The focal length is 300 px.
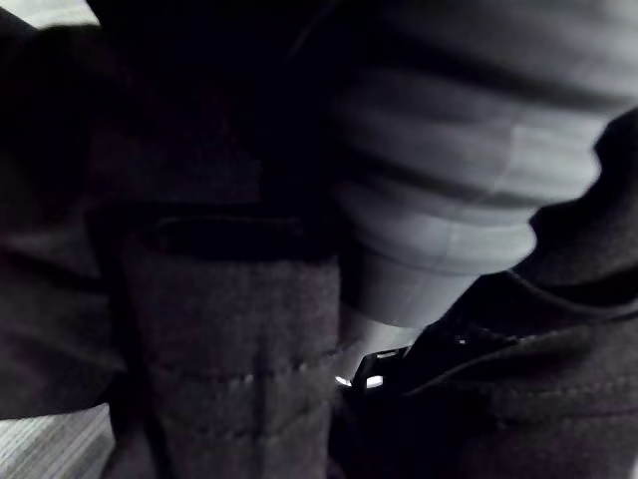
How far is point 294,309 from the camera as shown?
75 millimetres

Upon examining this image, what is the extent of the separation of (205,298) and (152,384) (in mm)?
34

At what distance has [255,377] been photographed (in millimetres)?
77

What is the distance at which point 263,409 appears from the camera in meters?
0.079

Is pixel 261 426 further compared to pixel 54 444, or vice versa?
pixel 54 444

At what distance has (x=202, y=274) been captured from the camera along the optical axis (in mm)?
69

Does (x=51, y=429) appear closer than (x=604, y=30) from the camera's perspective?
No

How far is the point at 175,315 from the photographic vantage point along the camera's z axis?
0.074m

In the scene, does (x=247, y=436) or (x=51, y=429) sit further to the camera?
(x=51, y=429)

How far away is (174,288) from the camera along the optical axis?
7.1cm

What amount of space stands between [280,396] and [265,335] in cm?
1.8

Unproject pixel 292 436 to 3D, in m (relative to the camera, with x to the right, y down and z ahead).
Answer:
(-0.010, 0.051, 0.085)

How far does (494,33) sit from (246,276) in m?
0.091

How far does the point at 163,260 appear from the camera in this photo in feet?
0.231

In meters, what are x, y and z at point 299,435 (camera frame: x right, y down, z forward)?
(-0.008, 0.052, 0.087)

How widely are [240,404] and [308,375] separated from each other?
18 millimetres

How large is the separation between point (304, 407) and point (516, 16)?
11.9cm

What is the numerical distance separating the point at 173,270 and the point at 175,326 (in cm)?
1.5

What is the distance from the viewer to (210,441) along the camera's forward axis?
82mm

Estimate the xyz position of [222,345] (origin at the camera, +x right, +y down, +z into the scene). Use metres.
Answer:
(-0.026, 0.023, 0.074)

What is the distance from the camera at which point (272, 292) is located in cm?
7.2
